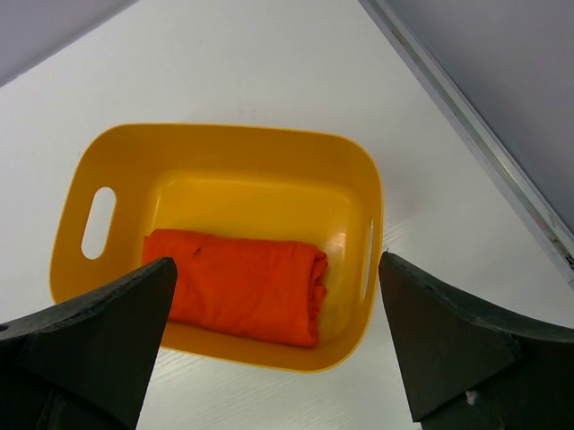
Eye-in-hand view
The camera is separated from the rolled t-shirt at (238, 285) by 14.7 inches.
Looking at the tub at (224, 130) and the spot at (370, 150), the camera sits closer to the tub at (224, 130).
distance from the rolled t-shirt at (238, 285) to the tub at (224, 130) is roughly 6.3 inches
In terms of distance to the camera, between the spot at (198, 313) and the spot at (244, 98) the larger belongs to the spot at (244, 98).
